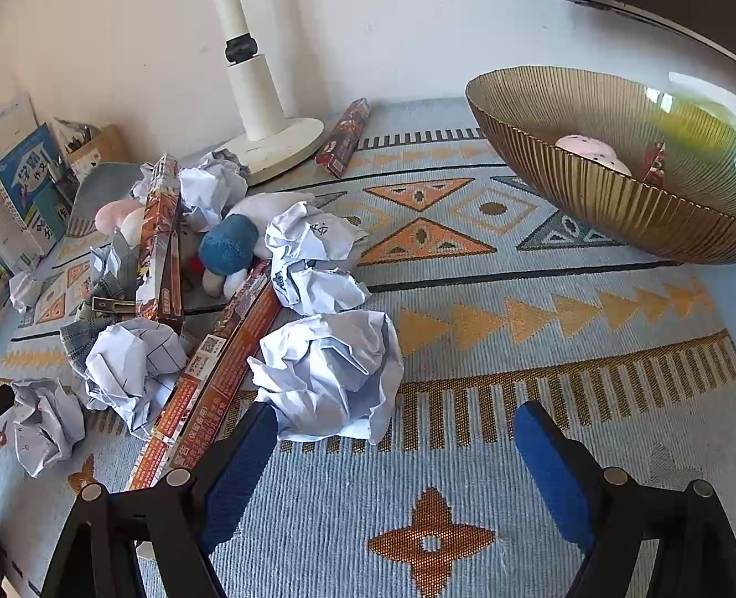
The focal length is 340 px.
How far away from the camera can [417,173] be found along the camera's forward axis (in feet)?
0.850

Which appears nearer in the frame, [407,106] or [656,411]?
[656,411]

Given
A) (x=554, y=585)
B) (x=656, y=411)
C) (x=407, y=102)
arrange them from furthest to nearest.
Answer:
(x=407, y=102) → (x=656, y=411) → (x=554, y=585)

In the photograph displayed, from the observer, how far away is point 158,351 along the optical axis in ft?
0.453

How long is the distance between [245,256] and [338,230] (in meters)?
0.062

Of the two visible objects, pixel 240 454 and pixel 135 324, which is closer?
pixel 240 454

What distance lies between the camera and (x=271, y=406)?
4.24 inches

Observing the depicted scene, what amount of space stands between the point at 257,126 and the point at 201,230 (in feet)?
0.648

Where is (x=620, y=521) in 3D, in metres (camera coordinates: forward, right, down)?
(0.045, 0.052, 0.046)

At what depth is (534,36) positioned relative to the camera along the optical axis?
0.287 metres

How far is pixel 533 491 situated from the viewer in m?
0.101

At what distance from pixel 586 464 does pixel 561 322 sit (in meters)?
0.095

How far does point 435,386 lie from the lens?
0.139m

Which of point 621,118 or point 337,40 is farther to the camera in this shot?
point 337,40

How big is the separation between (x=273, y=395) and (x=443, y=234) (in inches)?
5.53

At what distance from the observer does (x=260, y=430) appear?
0.097m

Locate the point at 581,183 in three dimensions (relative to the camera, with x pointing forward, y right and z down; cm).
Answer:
(12.4, 9.3, -5.3)

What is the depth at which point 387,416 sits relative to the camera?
12.2 centimetres

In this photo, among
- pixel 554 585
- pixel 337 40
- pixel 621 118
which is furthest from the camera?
pixel 337 40

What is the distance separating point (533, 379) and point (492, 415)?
2.5cm

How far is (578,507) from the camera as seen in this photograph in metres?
0.056

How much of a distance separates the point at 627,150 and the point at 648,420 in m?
0.253

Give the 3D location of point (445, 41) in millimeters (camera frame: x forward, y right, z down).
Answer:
(315, 85, -309)
